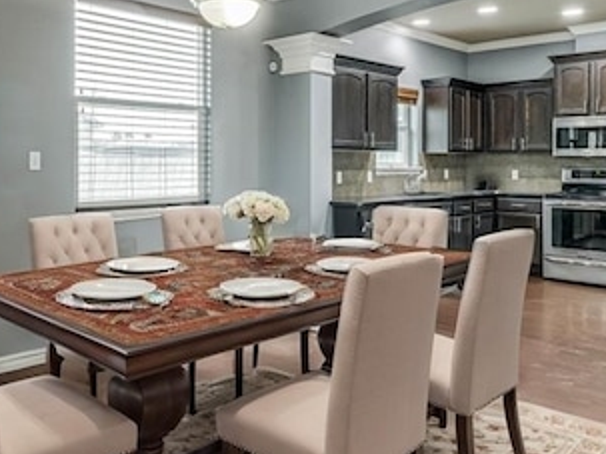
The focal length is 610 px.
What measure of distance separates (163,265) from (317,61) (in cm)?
282

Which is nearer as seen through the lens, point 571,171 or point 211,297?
point 211,297

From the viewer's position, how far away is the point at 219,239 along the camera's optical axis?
3700 mm

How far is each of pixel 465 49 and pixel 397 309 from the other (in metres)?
6.84

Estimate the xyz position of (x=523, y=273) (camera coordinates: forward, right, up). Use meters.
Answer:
(2.49, 0.82, -0.16)

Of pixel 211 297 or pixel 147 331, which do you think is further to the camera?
pixel 211 297

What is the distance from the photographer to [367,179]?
6.58 m

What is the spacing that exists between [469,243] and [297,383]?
502 cm

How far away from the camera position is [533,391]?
3672mm

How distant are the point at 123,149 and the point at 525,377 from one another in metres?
2.90

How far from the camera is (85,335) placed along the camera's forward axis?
1.69 m

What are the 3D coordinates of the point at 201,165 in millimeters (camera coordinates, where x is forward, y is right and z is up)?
(4654, -799, 482)

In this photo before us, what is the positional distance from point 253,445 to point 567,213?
564 centimetres

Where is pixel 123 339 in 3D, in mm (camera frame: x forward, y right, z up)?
(1636, -488, -298)

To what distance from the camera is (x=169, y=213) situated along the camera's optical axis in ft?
11.4

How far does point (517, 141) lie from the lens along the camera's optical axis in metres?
7.50

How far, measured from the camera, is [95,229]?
3103 mm

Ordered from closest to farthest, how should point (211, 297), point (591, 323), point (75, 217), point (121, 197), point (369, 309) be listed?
point (369, 309) → point (211, 297) → point (75, 217) → point (121, 197) → point (591, 323)

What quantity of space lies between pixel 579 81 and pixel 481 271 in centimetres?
539

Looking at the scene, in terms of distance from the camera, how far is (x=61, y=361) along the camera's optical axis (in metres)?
2.84

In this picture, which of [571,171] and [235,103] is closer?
[235,103]

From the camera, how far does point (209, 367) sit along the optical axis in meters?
3.87

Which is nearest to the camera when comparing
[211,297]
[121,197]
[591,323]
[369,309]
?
[369,309]
